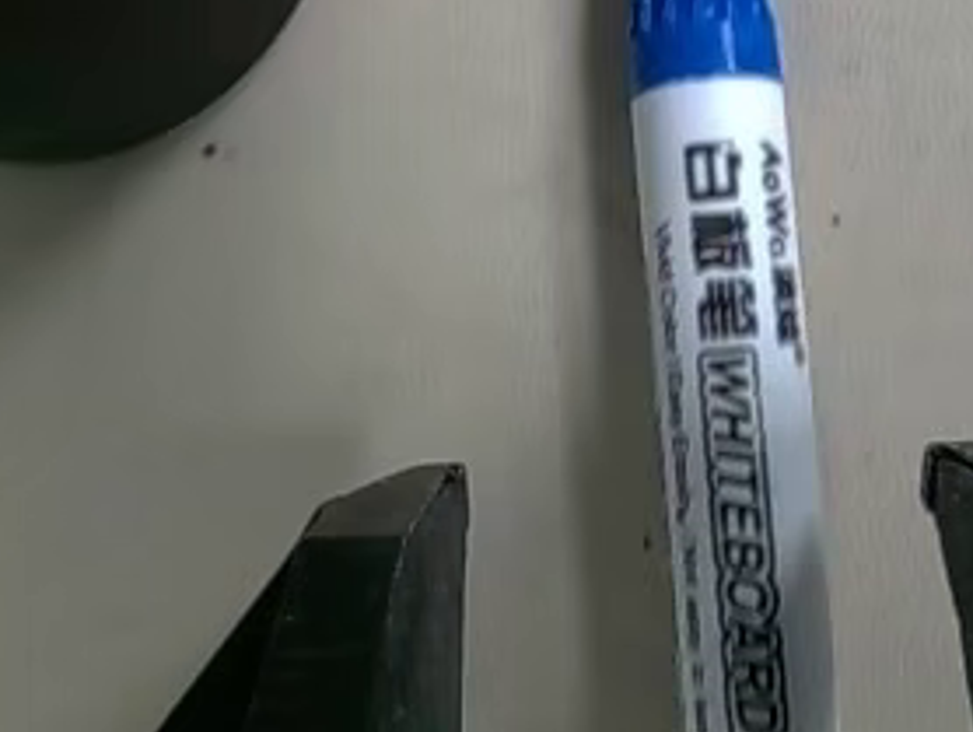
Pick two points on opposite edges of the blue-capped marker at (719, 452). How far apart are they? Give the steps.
True size ≈ 1.3 cm
Opposite edges: (664, 457), (817, 444)
Size in pixels = sqrt((817 - 664)^2 + (457 - 444)^2) = 154 px
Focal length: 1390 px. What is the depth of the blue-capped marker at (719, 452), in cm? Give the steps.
Depth = focal length * true size / size in pixels = 1390 * 1.3 / 154 = 11.7 cm
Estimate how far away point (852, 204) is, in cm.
13.2
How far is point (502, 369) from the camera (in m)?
0.135
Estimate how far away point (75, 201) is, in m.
0.142
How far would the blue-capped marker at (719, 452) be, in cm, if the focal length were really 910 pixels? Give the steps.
Depth = focal length * true size / size in pixels = 910 * 1.3 / 154 = 7.7 cm
